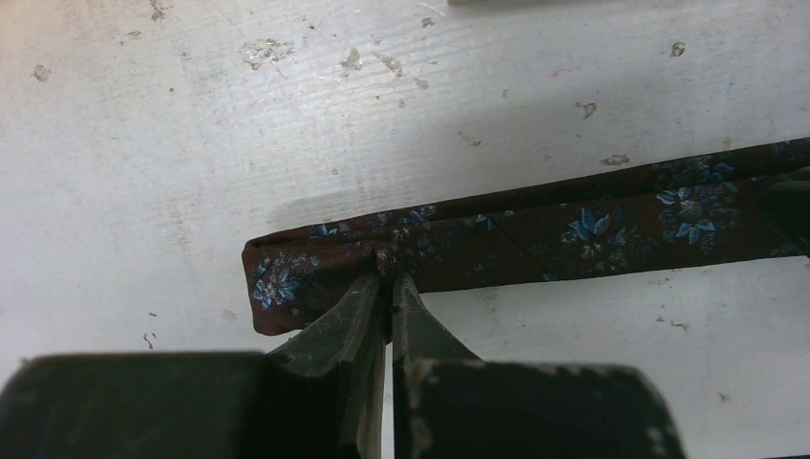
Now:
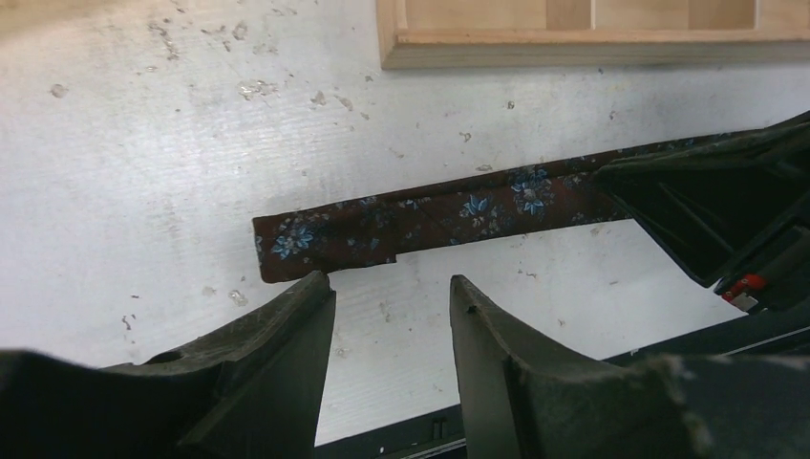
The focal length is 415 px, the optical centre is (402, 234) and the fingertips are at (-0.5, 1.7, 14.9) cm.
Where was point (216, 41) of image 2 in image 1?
out of view
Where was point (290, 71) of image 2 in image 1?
[311, 20]
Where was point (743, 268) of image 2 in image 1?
out of view
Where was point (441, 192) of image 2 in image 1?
[535, 202]
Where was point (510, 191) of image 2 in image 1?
[655, 204]
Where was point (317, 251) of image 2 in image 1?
[308, 300]
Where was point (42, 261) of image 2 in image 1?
[60, 271]
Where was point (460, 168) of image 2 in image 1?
[574, 162]
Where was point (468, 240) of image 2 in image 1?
[573, 276]
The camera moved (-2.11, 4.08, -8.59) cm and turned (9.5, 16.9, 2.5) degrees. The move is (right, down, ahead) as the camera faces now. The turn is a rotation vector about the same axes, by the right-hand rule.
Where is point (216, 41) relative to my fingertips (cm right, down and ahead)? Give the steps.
Same point in image 1: out of view, so can't triangulate
Depth by eye ≈ 23.1 cm
Right of the camera ≈ -10.5 cm
Down from the camera ≈ -10.9 cm
Offset = (right, down, depth) - fingertips = (-10.5, -10.9, 23.1) - (-0.5, 1.7, 14.9) = (-10.0, -12.6, 8.2) cm
Would the fingertips close on that exact spot? no
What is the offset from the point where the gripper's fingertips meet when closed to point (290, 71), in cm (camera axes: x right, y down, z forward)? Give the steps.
Same point in image 1: (311, 20)
Lens distortion: small
Without the rotation = (311, 20) rotated by (-9.5, -16.9, -2.5) degrees = (173, 89)
Parallax in x = 173 - 290 = -117 px
Pixels from centre = 173 - 402 = -229 px
Depth = (focal length * move right - pixels from centre * move ahead) / parallax = (415 * (-2.11) - (-229) * (-8.59)) / (-117) = (-875.65 - 1967.11) / (-117) = -2842.76 / (-117) = 24.3 cm
Right of the camera = (x - centre x) * depth / focal length = (290 - 402) * 24.3 / 415 = -6.6 cm
Down from the camera = (y - centre y) * depth / focal length = (71 - 234) * 24.3 / 415 = -9.5 cm
Offset = (right, down, depth) - fingertips = (-6.6, -9.5, 24.3) - (-0.5, 1.7, 14.9) = (-6.1, -11.2, 9.4) cm
Would the fingertips close on that exact spot? no
